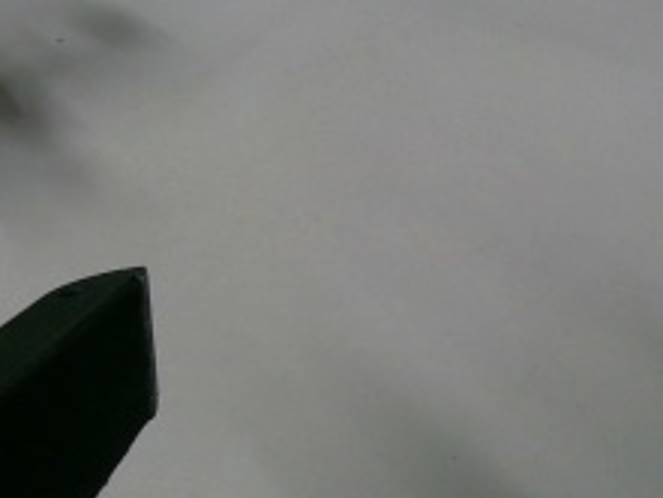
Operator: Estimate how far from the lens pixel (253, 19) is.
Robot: ~0.341 m
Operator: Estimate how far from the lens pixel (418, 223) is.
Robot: ~0.223 m
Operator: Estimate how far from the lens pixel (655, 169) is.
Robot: ~0.204 m
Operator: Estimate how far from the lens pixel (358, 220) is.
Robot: ~0.234 m
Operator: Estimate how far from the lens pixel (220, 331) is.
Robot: ~0.224 m
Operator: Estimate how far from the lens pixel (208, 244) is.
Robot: ~0.250 m
